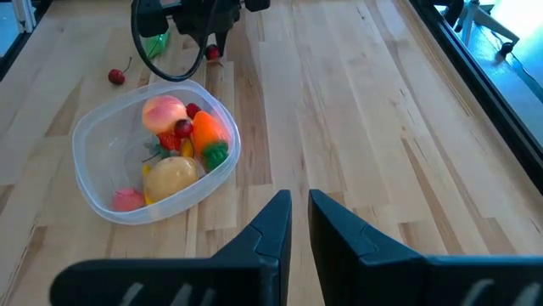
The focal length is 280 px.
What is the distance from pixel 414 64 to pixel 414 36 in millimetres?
84

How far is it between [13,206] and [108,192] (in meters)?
0.108

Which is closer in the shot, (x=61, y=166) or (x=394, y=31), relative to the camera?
(x=61, y=166)

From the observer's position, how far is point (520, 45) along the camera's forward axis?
62.76 inches

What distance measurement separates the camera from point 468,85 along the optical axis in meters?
0.432

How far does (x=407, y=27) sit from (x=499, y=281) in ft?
1.947

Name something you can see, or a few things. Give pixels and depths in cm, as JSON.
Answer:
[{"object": "tan ball", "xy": [172, 177], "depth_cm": 28.5}, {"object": "orange carrot", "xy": [208, 132], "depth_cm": 32.9}, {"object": "peach-pink fruit", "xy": [164, 110], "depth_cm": 33.4}, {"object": "small pink ball", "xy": [128, 200], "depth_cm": 28.7}]

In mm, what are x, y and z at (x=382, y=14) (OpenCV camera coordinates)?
(214, -280, 544)

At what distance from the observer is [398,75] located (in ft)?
1.457

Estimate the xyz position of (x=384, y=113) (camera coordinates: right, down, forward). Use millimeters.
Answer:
(159, -59, 396)

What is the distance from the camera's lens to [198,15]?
33.6 centimetres

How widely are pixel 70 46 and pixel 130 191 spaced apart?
0.355m

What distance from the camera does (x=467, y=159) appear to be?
355 mm

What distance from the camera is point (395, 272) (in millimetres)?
43

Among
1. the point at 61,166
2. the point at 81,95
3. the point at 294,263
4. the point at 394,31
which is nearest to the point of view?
the point at 294,263

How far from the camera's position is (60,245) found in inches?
11.34

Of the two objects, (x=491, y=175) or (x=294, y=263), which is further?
(x=491, y=175)

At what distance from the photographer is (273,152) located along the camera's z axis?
0.356 meters
